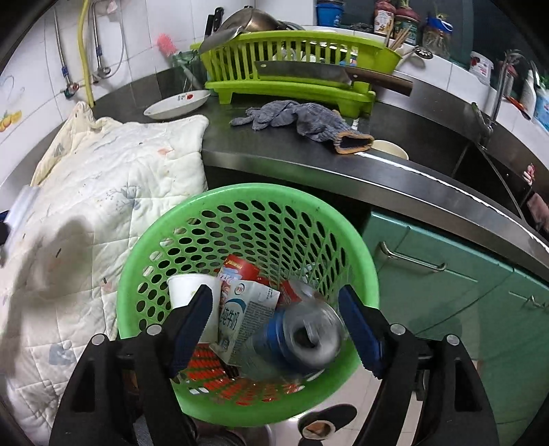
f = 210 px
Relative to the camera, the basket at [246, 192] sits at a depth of 10.7 inches.
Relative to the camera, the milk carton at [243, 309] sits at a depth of 9.1 inches.
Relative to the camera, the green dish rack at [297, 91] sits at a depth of 14.1 inches.
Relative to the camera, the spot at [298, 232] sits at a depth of 11.4 inches.
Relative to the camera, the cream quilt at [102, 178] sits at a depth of 9.7 inches.
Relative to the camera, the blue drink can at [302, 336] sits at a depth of 5.3 inches.
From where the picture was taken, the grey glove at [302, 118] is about 10.8 inches away.
